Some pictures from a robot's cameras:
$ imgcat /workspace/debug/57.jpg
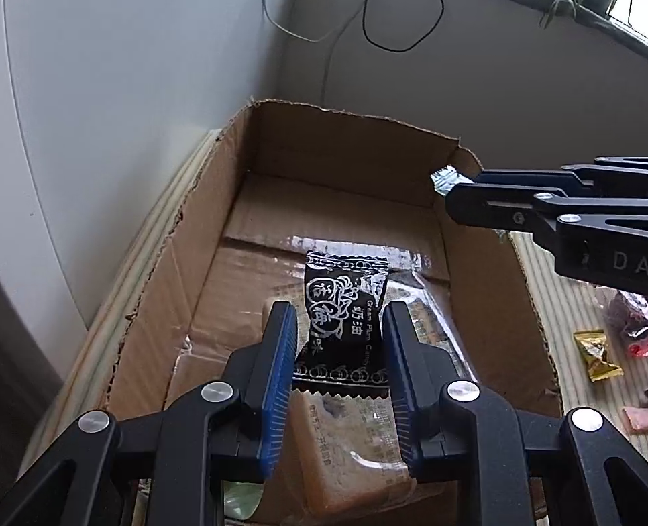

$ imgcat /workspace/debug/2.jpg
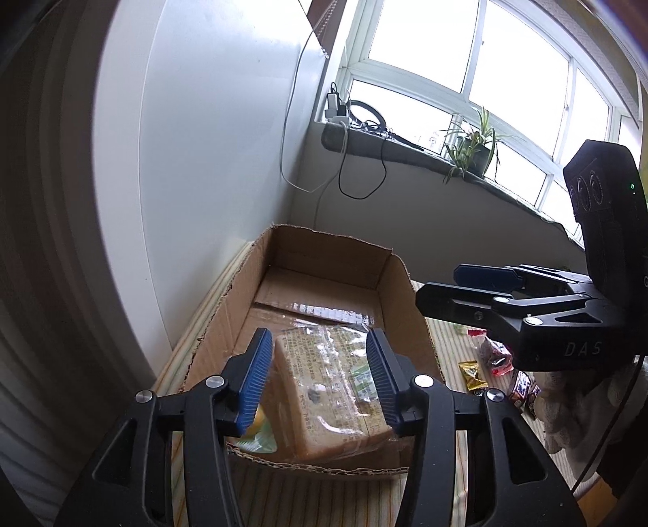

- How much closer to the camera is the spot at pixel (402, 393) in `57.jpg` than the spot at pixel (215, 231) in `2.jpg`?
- 17.4 cm
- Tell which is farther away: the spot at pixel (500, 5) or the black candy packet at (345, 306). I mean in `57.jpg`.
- the spot at pixel (500, 5)
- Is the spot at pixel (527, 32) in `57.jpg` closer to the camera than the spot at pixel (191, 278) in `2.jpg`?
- no
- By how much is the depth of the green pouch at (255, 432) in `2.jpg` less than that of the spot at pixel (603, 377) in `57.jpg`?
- 8.7 cm
